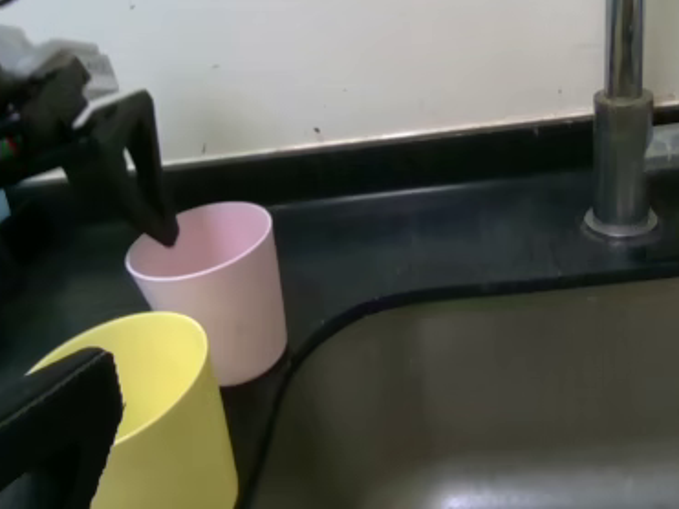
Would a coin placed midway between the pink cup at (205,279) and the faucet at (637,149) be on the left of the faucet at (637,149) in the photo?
yes

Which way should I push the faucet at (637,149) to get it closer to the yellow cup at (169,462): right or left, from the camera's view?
left

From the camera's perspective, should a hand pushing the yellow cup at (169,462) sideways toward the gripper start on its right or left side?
left

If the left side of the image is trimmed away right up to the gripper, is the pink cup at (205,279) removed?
yes

